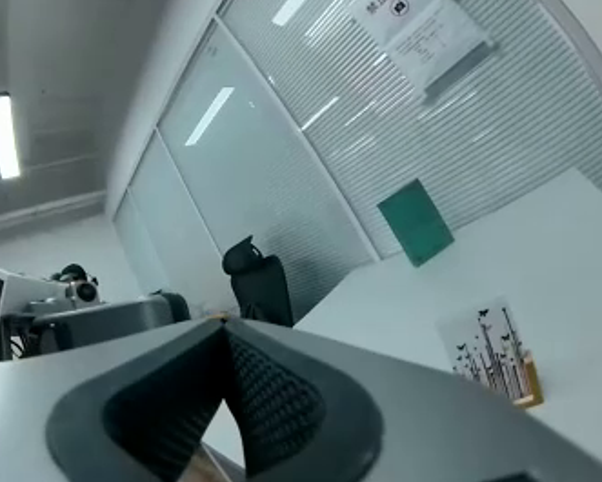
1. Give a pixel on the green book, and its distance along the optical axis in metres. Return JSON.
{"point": [415, 222], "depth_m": 0.95}
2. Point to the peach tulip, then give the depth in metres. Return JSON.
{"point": null, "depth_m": null}
